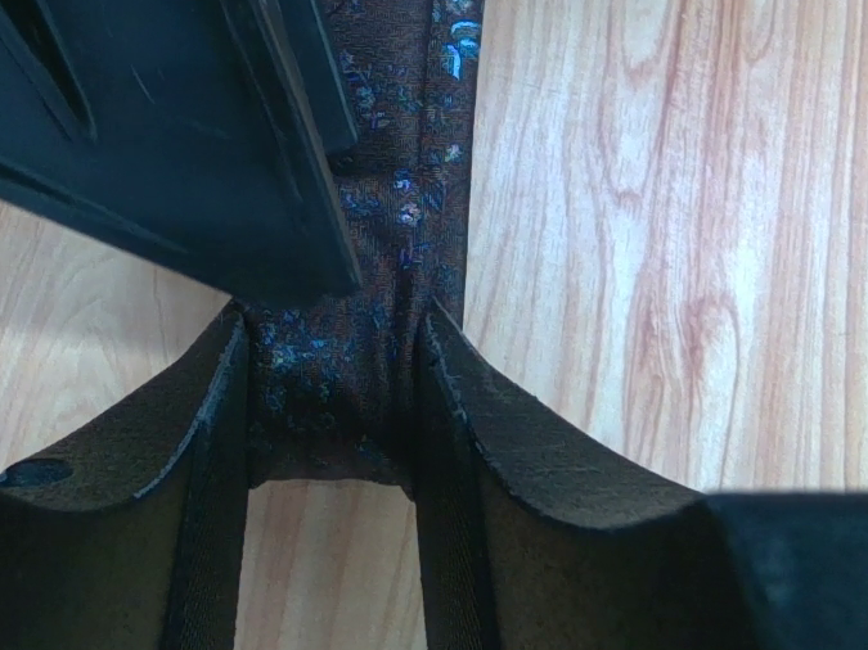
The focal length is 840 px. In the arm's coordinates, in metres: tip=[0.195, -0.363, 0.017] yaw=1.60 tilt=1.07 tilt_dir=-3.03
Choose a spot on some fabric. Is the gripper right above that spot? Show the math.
Fabric: pixel (337, 389)
Where the gripper would land: (336, 321)
Gap right in the image ≈ 0.003 m
Gap up in the image ≈ -0.012 m
Image right, in the arm's axes = (cos(yaw), sin(yaw)) = (cos(1.60), sin(1.60)) = (-0.029, 1.000)
Image up, in the arm's axes = (-sin(yaw), cos(yaw)) = (-1.000, -0.029)
Move = gap right × image right + gap up × image up = 0.003 × (-0.029, 1.000) + (-0.012) × (-1.000, -0.029) = (0.012, 0.003) m
New position = tip + move = (0.195, -0.363) + (0.012, 0.003) = (0.207, -0.360) m
Length of the move = √(0.012² + 0.003²) = 0.012 m
Lined up (within 0.02 m)? 0.012 < 0.02, so yes
